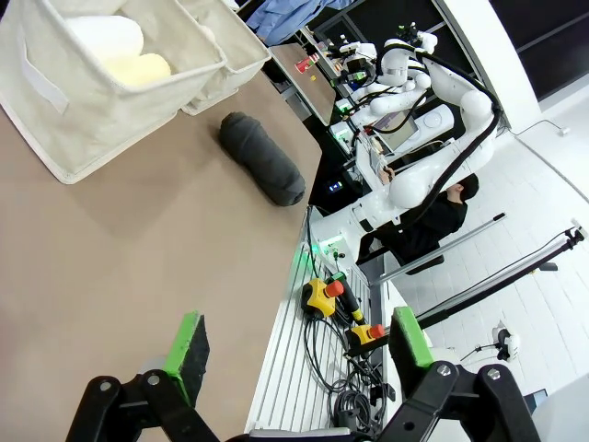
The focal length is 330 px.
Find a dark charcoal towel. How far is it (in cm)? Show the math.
Position in the image: (259, 159)
Edges: (224, 117), (300, 200)
Span in pixels = sqrt((300 - 224)^2 + (200 - 117)^2) = 113 px
Physical span ≈ 21.7 cm
Distance from the camera = focal length * physical span / span in pixels = 330 * 21.7 / 113 = 63.4 cm
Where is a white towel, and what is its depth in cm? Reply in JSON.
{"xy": [104, 35], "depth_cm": 34.5}
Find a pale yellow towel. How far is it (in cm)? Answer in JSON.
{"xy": [141, 69], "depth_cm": 37.8}
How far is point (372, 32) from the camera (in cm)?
387.8
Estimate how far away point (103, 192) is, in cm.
33.8
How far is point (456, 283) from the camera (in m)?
2.531
